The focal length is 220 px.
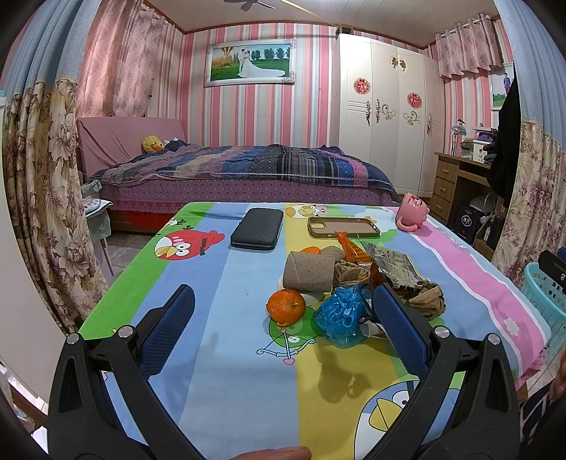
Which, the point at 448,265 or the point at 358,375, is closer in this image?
the point at 358,375

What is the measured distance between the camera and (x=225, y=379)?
15.4 cm

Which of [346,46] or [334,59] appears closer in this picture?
[346,46]

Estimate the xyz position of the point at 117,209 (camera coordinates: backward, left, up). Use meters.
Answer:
(-1.266, 1.213, 0.115)

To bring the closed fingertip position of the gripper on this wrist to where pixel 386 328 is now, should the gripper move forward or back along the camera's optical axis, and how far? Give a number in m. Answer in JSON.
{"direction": "back", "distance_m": 0.040}

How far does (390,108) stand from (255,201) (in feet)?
7.280

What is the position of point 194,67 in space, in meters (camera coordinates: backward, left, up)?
(-2.527, 1.364, 2.428)

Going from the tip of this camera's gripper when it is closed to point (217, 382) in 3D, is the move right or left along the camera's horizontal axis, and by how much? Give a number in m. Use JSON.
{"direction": "left", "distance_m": 0.058}

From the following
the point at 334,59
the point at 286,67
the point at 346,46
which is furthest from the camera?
the point at 286,67

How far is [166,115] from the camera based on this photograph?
2522 mm

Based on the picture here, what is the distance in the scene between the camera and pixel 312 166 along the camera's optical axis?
47.71 inches

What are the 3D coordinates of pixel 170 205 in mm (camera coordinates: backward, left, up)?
(-1252, 710, 124)

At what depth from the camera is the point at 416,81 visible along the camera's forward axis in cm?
201.8

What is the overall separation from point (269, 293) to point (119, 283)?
8.92 inches

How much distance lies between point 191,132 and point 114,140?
1590mm

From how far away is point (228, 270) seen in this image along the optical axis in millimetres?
310

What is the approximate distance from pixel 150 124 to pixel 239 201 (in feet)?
6.349

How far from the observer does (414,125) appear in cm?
224.7

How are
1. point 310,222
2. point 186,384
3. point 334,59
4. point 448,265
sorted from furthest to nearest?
1. point 334,59
2. point 310,222
3. point 448,265
4. point 186,384

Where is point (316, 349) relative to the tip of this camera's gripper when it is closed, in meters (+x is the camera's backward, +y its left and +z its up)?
(-0.060, -0.034, -0.089)

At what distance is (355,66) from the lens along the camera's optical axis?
80.31 inches

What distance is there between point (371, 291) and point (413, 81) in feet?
10.240

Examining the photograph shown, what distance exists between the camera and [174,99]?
8.692ft

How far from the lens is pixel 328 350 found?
7.43 inches

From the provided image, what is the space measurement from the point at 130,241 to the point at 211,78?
2.655m

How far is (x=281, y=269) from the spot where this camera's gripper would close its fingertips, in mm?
193
